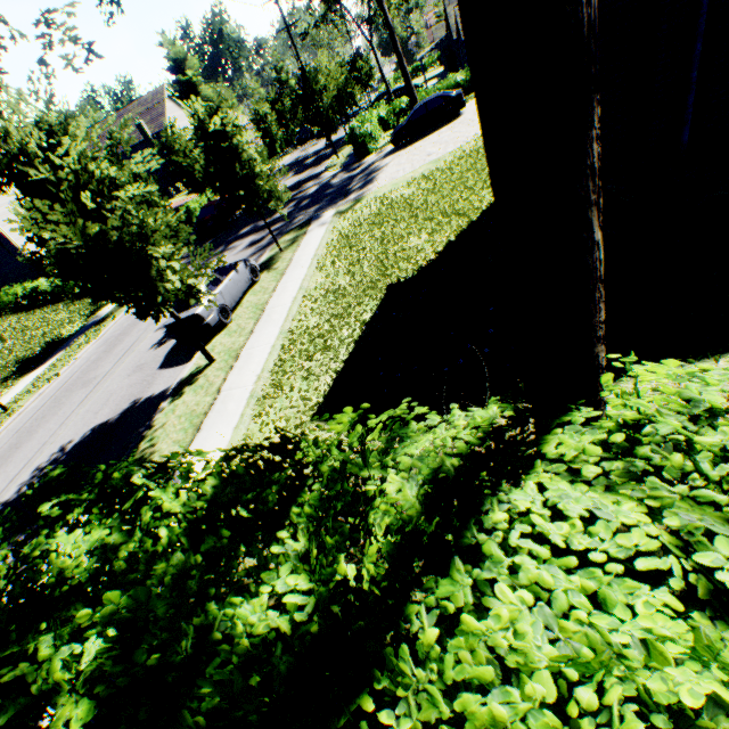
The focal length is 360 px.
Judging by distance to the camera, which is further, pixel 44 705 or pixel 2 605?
pixel 2 605

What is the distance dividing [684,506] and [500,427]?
1.05 metres

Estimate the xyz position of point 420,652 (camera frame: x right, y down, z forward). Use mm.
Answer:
(234, 1191, 1510)

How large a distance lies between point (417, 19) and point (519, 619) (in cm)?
9722

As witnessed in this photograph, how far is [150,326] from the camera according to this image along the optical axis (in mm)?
16750

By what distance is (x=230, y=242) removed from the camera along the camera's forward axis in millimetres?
23359

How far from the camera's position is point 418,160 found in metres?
19.1

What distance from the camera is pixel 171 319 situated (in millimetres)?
12633

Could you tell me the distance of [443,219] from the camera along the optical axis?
12.0m

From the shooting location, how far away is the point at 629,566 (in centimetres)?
341

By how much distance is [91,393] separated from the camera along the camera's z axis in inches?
531

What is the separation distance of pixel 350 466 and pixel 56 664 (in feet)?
6.97

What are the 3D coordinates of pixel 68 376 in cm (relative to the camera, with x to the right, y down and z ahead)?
(-1291, 52, 1591)

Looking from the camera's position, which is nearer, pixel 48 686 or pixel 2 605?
pixel 48 686

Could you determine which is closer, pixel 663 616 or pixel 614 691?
pixel 614 691

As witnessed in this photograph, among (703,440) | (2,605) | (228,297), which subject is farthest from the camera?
(228,297)

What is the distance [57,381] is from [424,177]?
61.2ft

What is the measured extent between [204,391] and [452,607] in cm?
1002

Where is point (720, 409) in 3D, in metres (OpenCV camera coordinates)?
(2.17, 0.27, 2.22)

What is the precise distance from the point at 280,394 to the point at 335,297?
13.6 ft

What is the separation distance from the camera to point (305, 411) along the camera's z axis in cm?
805

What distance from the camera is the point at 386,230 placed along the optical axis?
1393 centimetres

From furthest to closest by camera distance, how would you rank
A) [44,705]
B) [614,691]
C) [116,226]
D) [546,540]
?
1. [116,226]
2. [546,540]
3. [44,705]
4. [614,691]
